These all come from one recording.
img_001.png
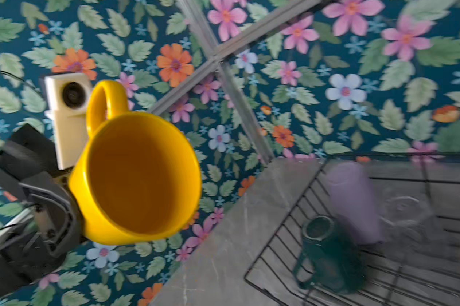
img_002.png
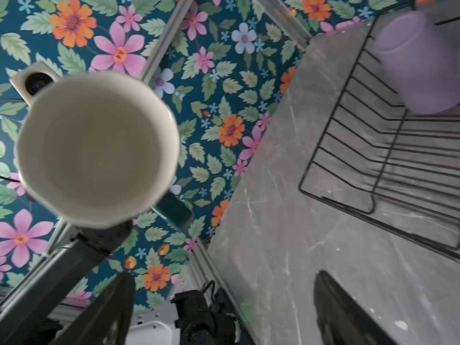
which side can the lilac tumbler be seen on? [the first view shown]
Right

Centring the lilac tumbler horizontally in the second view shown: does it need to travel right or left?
Left

